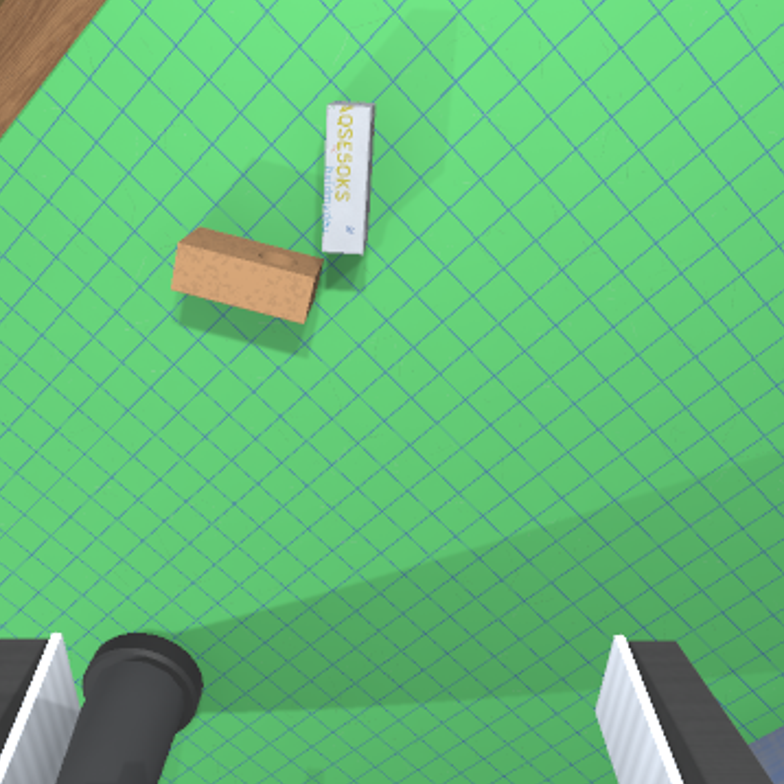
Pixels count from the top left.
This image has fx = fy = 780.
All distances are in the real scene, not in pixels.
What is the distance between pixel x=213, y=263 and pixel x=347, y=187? ~8 centimetres
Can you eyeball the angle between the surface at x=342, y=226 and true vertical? ~90°
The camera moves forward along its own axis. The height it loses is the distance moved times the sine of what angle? ~67°
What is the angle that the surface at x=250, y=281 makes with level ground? ~0°
